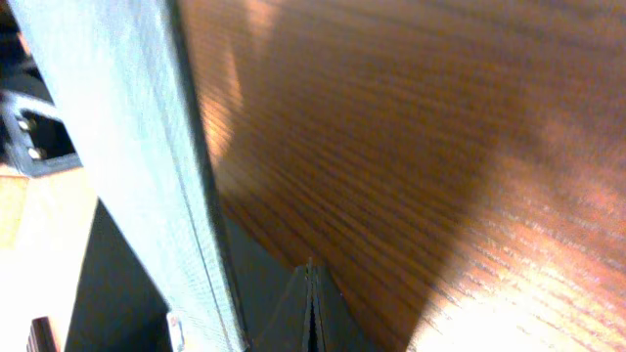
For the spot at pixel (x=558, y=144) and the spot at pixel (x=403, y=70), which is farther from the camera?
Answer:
spot at pixel (x=403, y=70)
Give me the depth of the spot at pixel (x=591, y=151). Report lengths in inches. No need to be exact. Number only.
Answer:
5
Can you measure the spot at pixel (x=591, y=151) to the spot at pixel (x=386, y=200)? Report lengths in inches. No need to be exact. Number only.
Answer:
3
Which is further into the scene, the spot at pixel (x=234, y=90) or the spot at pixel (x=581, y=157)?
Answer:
spot at pixel (x=234, y=90)
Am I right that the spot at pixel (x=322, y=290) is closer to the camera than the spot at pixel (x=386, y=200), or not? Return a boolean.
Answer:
true
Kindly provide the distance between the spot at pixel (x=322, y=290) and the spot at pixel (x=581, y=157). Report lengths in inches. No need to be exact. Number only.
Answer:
4
